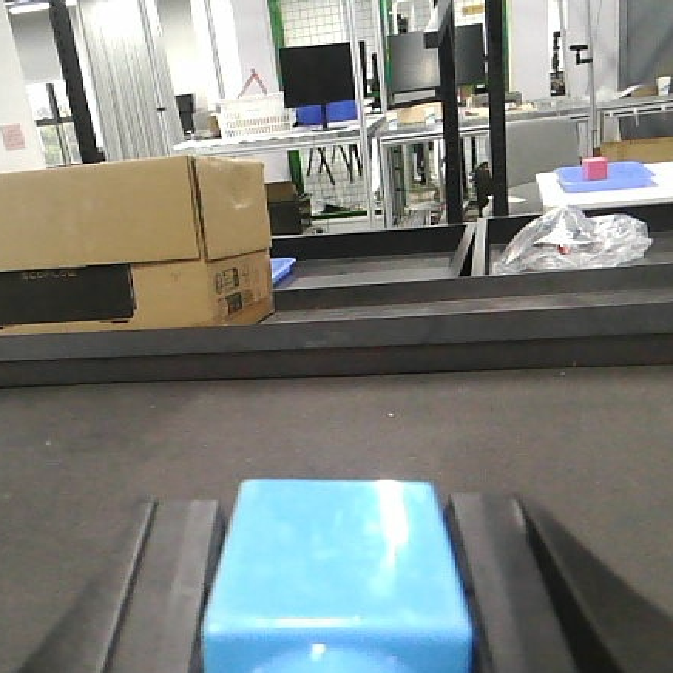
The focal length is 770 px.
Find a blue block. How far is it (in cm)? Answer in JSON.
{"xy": [338, 579], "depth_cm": 9.0}
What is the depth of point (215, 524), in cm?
10.4
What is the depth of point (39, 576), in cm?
65.0
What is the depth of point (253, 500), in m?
0.108
